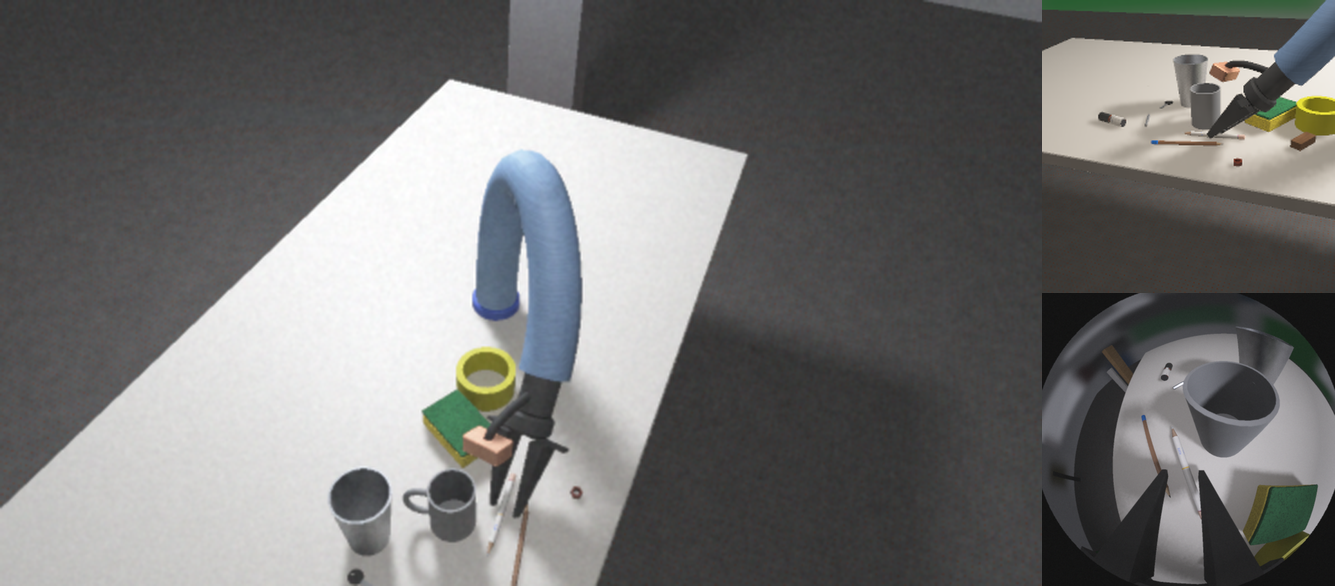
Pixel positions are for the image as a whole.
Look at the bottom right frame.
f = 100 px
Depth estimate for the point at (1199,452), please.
12.3 cm
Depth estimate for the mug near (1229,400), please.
10.3 cm
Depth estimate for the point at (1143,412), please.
17.7 cm
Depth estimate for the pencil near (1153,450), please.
13.4 cm
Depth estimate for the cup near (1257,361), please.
6.6 cm
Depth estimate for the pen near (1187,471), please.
10.9 cm
